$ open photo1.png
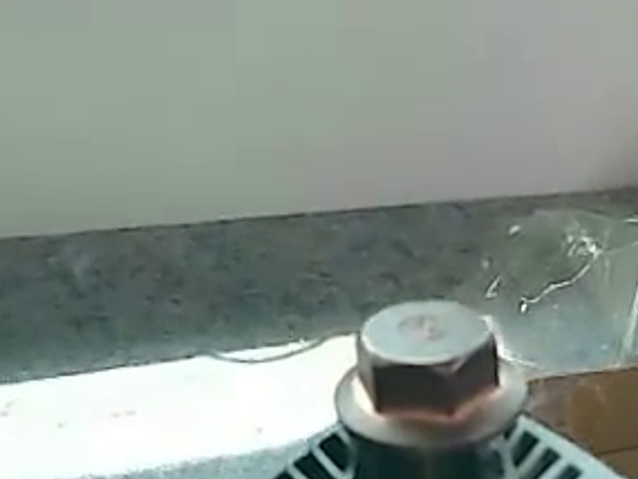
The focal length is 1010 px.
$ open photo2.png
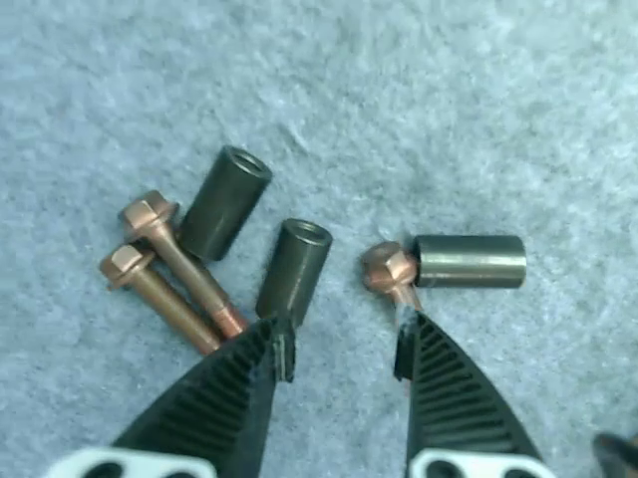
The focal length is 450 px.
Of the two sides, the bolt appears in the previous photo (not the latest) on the right.
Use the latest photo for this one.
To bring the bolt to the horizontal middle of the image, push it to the right.
